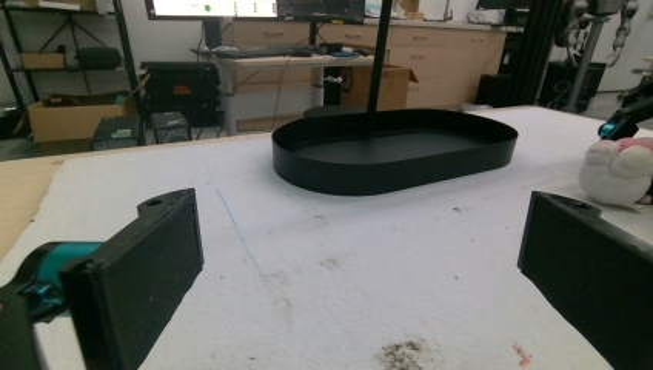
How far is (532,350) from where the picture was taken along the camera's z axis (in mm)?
156

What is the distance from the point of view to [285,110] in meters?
2.06

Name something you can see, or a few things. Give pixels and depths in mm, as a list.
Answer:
- toy [621, 171]: 270 mm

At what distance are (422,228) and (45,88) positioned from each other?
312.5 centimetres

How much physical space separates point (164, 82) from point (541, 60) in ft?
8.07

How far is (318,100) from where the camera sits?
209.7 centimetres

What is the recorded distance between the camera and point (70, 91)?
247.9 cm

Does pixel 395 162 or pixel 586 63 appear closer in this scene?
pixel 395 162

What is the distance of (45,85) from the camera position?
2.42 meters

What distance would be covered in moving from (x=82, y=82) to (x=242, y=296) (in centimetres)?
303.6

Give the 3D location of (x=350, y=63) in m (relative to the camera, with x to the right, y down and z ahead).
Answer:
(0.113, -0.584, 1.609)

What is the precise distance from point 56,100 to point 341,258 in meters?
2.66

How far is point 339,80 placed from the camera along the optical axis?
216.2 centimetres

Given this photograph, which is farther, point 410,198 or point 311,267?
point 410,198

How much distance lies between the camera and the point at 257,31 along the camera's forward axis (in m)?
2.29

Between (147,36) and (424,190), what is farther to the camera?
(147,36)

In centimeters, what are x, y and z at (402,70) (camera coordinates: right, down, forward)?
(52.1, -78.9, 229.1)

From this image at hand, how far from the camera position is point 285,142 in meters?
0.38
